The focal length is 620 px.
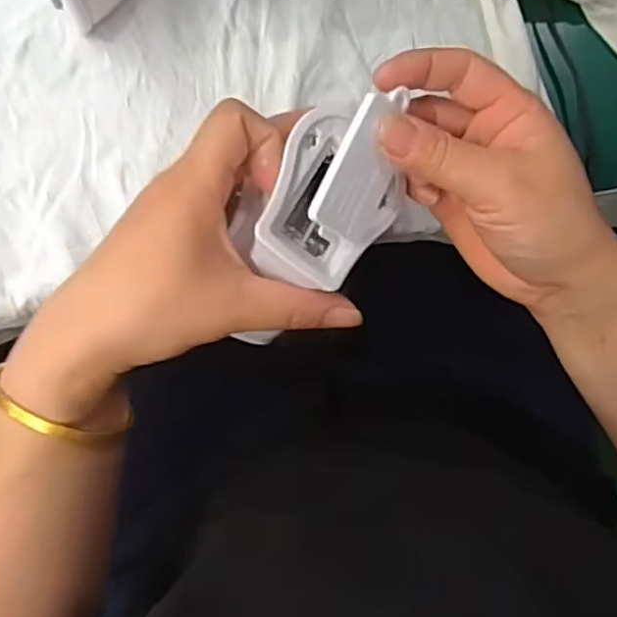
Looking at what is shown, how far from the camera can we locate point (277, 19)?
337 millimetres

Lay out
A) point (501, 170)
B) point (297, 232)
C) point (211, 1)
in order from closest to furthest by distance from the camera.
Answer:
point (501, 170)
point (297, 232)
point (211, 1)

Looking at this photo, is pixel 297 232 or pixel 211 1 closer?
pixel 297 232

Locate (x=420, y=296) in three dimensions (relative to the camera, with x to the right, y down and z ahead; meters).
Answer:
(0.082, -0.010, 0.436)

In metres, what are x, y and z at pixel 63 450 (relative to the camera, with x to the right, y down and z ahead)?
(-0.105, 0.061, 0.285)

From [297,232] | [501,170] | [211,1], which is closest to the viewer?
[501,170]

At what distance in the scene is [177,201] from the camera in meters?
0.26

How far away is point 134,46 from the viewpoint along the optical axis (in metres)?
0.34

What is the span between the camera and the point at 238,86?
339 mm

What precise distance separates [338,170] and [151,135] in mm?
134

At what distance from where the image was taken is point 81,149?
339 millimetres

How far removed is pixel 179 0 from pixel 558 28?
21.2 centimetres

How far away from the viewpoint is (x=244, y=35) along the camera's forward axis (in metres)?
0.34

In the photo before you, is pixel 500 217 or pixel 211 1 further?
pixel 211 1

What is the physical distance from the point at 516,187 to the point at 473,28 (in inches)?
5.58

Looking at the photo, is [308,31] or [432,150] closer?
[432,150]

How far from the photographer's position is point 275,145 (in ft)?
0.90

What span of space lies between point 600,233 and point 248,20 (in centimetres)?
21.9

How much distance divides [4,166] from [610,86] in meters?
0.34

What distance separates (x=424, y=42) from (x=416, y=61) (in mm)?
92

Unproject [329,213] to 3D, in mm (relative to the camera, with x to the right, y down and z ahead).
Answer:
(10, -41, 258)

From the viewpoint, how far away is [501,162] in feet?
0.81

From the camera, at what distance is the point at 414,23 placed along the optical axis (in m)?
0.34
